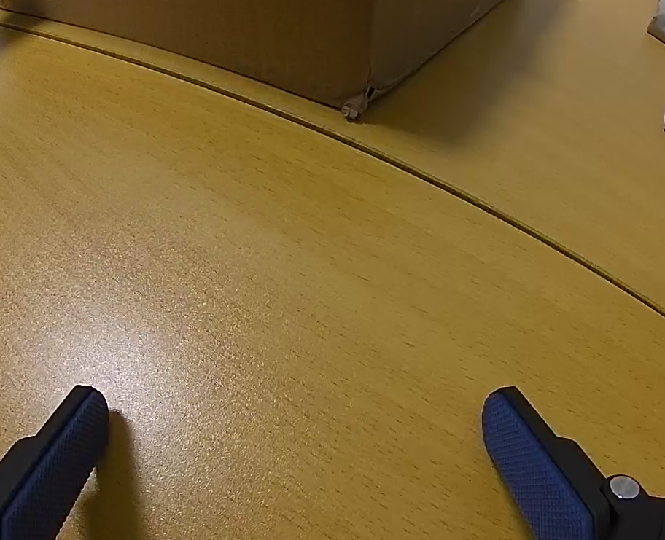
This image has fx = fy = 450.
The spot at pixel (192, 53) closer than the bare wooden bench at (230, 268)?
No.
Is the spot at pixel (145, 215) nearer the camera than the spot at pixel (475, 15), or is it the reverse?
The spot at pixel (145, 215).
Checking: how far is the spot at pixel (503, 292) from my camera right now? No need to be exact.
0.14m.
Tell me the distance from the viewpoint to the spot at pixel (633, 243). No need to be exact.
0.16m.
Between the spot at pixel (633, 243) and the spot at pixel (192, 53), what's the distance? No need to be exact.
0.23m.
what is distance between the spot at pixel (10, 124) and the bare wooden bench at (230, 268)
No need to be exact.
0.16m.
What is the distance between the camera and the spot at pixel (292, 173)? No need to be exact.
0.16m.
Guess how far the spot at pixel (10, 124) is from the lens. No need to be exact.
0.18m.
